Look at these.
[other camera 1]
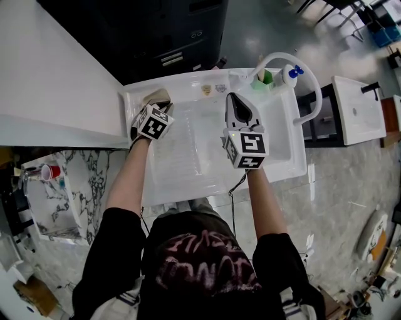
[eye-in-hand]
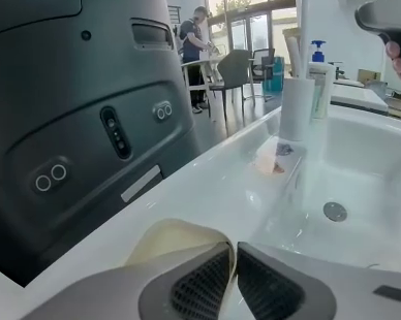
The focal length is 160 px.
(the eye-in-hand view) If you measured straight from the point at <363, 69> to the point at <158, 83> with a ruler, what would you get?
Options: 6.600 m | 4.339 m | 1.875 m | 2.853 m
4.339 m
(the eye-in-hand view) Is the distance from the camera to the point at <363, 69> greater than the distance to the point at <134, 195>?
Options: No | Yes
Yes
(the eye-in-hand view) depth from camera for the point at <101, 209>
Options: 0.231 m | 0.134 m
0.231 m
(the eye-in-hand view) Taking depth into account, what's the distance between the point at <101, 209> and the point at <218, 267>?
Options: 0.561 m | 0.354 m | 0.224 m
0.224 m
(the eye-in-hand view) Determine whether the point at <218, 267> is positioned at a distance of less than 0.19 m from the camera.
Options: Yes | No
Yes
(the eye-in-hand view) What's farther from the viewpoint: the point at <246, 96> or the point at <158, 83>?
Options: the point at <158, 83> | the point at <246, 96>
the point at <246, 96>
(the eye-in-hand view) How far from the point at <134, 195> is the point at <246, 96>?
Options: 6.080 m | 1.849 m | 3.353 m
3.353 m
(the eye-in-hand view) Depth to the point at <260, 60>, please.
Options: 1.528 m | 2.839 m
2.839 m
